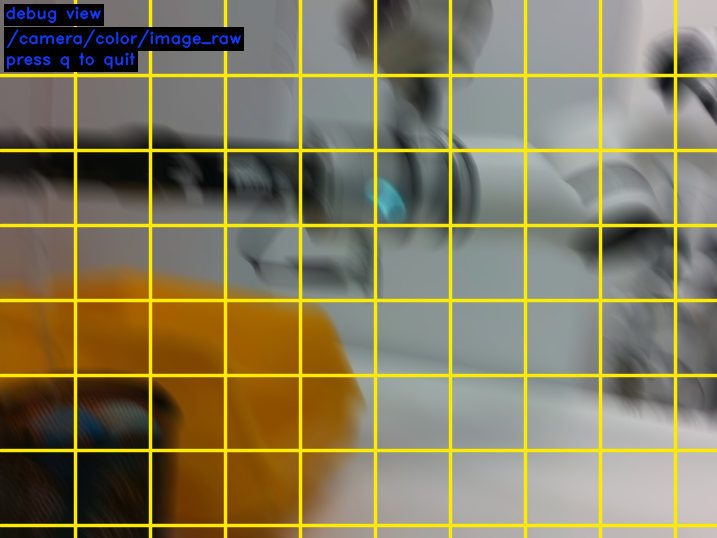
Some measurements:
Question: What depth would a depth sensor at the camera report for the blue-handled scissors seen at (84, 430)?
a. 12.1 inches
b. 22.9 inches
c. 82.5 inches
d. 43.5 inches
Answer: a

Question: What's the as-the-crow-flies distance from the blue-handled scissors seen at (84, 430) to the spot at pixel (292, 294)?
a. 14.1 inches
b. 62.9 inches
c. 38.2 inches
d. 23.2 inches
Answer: d

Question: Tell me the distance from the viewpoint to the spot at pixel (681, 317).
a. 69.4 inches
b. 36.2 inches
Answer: a

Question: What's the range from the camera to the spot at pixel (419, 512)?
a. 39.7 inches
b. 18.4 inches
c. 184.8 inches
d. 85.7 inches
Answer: b

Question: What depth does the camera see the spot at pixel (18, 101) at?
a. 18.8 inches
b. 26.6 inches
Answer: a

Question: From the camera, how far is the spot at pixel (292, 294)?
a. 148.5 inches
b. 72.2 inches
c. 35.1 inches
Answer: c

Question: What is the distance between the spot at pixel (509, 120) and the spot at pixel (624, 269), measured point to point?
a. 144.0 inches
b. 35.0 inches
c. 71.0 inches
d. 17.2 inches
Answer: c

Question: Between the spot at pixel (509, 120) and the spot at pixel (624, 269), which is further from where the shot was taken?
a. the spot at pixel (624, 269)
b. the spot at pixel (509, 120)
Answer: a

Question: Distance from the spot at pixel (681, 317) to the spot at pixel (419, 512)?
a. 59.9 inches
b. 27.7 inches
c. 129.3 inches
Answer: a

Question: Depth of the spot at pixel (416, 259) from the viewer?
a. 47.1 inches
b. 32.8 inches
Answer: b

